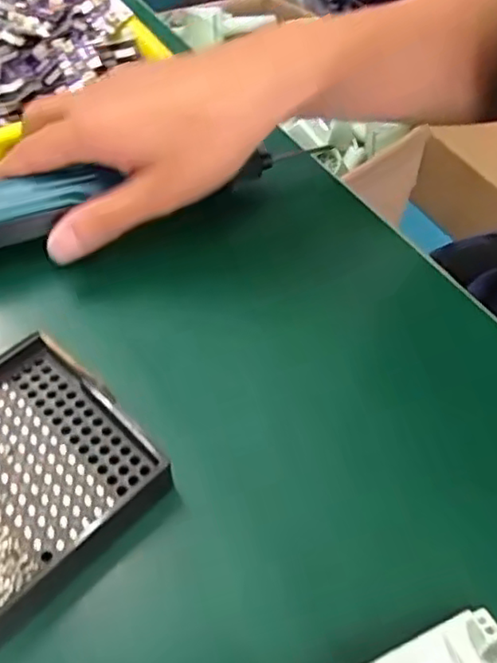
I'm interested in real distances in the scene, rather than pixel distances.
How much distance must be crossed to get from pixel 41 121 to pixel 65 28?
142 millimetres

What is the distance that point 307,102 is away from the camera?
304 millimetres

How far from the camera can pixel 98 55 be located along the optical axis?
0.40 m

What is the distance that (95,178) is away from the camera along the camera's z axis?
1.057 ft

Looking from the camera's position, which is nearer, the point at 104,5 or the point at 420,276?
the point at 420,276

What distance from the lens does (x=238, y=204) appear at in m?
0.36

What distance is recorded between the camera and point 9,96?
1.197ft

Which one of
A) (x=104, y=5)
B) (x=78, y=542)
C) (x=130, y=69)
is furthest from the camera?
(x=104, y=5)

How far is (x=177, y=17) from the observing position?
3.195 feet

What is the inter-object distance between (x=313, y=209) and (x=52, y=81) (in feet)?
0.63

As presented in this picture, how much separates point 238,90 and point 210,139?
0.03 meters

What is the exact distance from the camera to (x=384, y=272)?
36.6 cm

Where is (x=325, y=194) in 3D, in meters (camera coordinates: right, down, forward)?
(0.043, -0.080, 0.368)

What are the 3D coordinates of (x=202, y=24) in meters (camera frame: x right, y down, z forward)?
(-0.074, -0.481, 0.973)

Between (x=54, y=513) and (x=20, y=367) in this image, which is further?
(x=20, y=367)

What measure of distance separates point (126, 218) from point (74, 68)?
0.16 meters

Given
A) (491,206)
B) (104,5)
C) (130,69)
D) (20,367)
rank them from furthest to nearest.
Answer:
(491,206)
(104,5)
(130,69)
(20,367)

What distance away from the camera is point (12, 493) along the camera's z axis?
243 mm

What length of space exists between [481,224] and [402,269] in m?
1.29

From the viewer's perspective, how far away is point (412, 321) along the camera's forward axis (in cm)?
36.6

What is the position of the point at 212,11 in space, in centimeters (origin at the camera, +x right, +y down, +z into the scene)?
(-5.9, -50.4, 98.1)

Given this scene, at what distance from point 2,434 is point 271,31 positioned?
227mm

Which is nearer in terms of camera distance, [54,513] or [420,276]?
[54,513]
